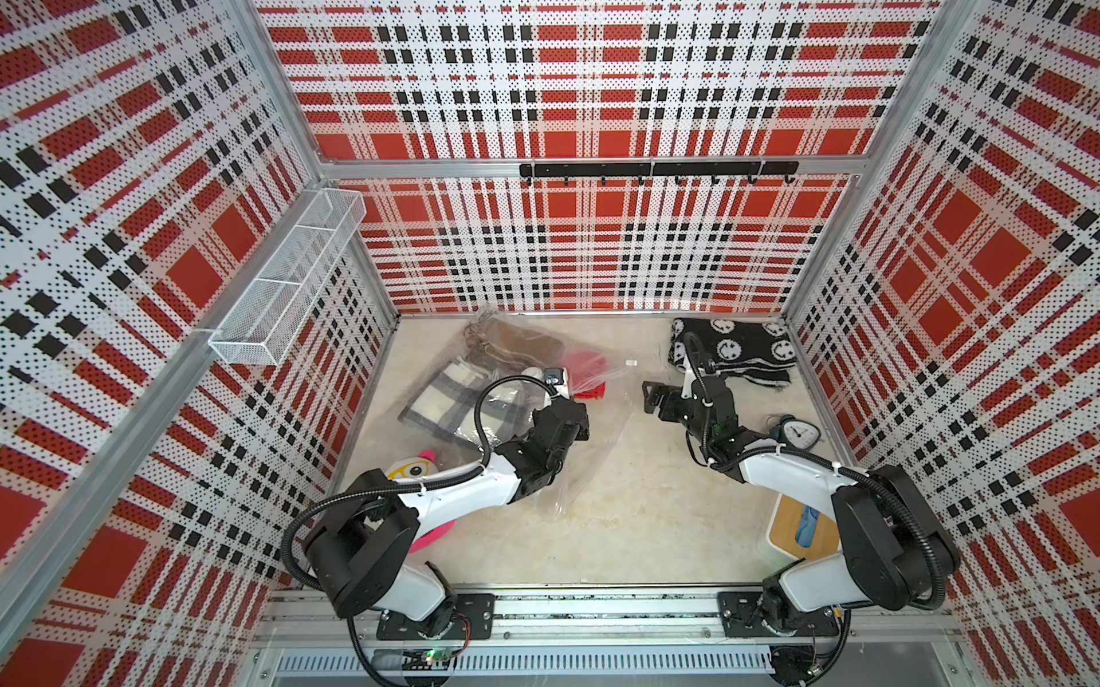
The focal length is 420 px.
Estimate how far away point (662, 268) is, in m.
1.182
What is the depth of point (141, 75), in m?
0.555
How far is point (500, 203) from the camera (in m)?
1.005
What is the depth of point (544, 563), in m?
0.809
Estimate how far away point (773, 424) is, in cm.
97.9
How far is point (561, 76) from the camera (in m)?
0.790
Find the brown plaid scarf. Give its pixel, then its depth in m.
(489, 339), 1.098 m
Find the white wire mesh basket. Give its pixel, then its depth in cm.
(256, 331), 69.3 cm
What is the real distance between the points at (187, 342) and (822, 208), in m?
1.273
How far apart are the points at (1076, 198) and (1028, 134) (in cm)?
12.9
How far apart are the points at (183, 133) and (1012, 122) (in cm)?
124.0
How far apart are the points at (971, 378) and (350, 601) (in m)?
0.962
